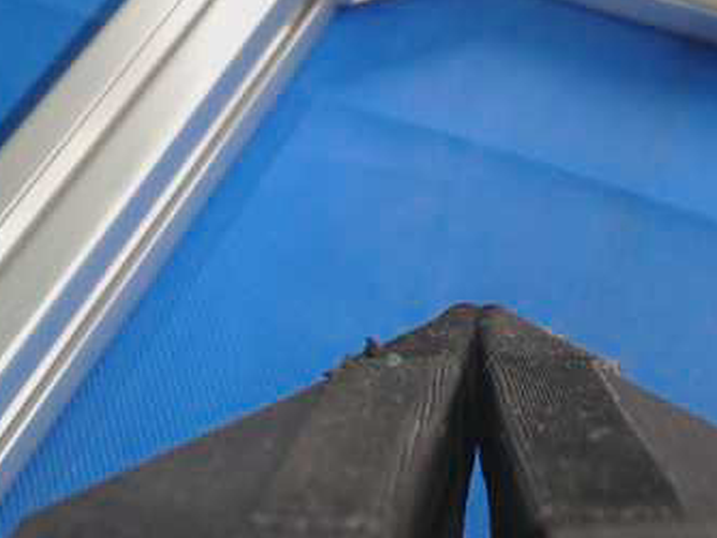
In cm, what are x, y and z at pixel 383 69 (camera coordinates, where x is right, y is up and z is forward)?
(0.6, 4.6, 31.9)

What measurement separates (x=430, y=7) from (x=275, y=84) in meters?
0.048

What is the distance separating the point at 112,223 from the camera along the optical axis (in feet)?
0.864

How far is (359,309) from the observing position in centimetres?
27.4

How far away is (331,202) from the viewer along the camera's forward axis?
11.50 inches

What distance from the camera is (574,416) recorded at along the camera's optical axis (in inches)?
4.07

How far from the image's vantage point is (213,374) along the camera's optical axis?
0.867 feet

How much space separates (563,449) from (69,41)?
0.253m

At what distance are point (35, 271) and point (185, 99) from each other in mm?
50

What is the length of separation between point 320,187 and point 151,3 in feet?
0.184

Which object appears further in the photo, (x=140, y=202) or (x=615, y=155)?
(x=615, y=155)

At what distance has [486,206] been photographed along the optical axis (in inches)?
11.46

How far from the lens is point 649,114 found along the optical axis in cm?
30.8

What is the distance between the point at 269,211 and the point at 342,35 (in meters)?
0.058

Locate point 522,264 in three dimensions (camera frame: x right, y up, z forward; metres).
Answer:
(0.034, 0.001, 0.281)

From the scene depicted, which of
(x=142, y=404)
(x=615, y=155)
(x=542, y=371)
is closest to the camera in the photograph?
(x=542, y=371)

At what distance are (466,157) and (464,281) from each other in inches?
1.39

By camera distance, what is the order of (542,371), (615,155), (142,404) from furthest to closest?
(615,155), (142,404), (542,371)

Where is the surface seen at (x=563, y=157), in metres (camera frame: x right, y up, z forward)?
(0.045, 0.025, 0.300)

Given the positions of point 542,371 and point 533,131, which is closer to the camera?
point 542,371

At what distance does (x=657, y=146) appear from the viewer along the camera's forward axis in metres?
0.302

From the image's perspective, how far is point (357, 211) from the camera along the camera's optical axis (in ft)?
0.954

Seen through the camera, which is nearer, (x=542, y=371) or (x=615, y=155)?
(x=542, y=371)
